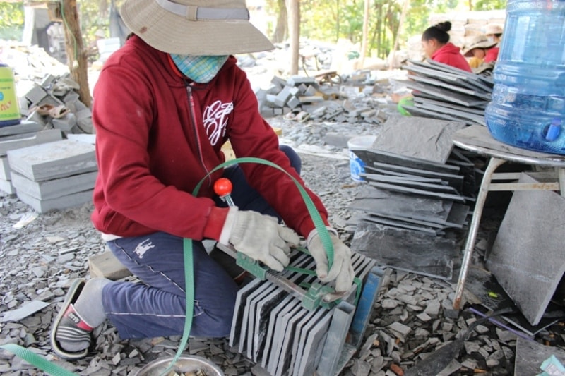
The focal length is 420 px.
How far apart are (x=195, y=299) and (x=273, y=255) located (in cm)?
40

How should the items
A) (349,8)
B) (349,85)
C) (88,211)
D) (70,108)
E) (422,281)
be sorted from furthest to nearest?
(349,8), (349,85), (70,108), (88,211), (422,281)

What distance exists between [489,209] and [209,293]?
2.60m

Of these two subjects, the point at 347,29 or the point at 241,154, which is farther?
the point at 347,29

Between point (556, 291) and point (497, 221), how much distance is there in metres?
1.05

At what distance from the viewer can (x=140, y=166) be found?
5.16ft

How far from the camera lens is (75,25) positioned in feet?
17.6

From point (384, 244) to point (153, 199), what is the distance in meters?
1.59

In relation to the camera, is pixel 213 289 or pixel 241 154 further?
pixel 241 154

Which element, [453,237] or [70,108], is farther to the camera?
[70,108]

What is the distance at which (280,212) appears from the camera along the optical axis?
2006 mm

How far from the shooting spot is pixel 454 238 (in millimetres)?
2604

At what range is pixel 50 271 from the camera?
8.27ft

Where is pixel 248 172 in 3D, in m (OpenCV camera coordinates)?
(-0.17, -0.08, 2.12)

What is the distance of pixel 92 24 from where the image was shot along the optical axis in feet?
63.6

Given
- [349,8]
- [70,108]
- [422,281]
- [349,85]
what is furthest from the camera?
[349,8]

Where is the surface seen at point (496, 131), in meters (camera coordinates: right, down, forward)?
(1.11, -0.29, 2.19)

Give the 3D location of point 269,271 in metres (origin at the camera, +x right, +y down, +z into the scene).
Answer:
(-0.05, 0.33, 1.67)

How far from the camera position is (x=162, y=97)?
5.57ft

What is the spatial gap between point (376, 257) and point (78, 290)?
1685 mm

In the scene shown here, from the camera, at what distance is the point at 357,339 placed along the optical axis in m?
1.84

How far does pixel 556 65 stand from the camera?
2299 mm

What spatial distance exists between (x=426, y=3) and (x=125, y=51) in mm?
21951
